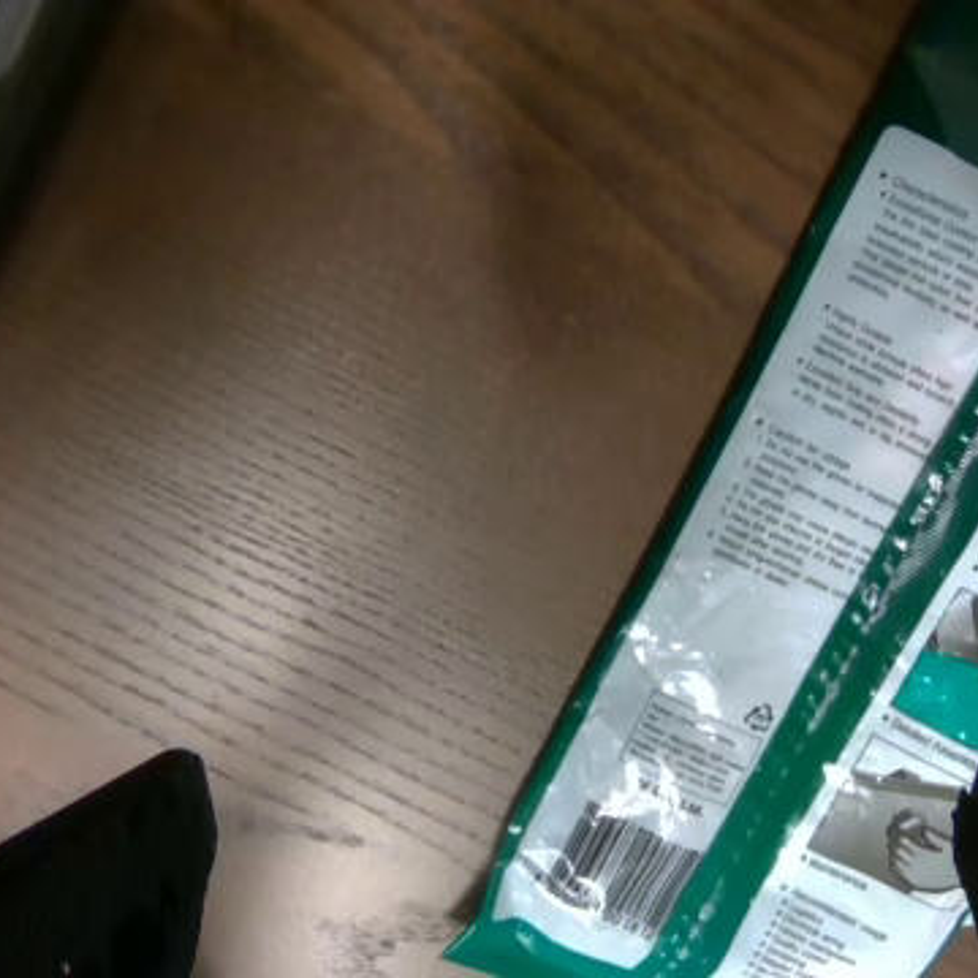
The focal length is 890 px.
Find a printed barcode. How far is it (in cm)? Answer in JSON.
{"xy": [623, 870], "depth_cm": 25.1}
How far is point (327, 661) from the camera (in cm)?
24.4
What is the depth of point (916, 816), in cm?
24.7
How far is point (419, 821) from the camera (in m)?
0.26
